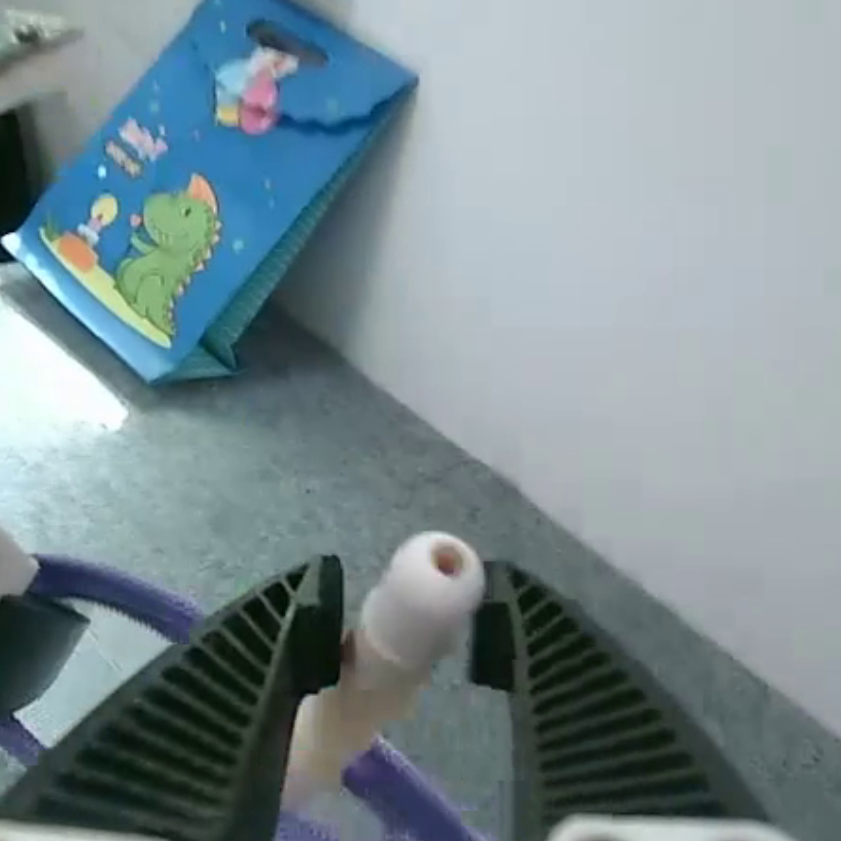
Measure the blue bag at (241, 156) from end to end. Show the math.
True size ~ 25.0 cm
Endpoints: (95, 333), (343, 35)
Apparent size = sqrt((343 - 95)**2 + (333 - 35)**2) = 388 px
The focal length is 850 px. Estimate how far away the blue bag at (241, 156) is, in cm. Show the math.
Depth = focal length * true size / apparent size = 850 * 25.0 / 388 = 54.8 cm
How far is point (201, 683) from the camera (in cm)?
9.5
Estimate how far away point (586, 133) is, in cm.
46.1
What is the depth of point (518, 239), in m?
0.511
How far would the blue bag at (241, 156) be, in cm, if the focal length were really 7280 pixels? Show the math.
Depth = focal length * true size / apparent size = 7280 * 25.0 / 388 = 469.1 cm
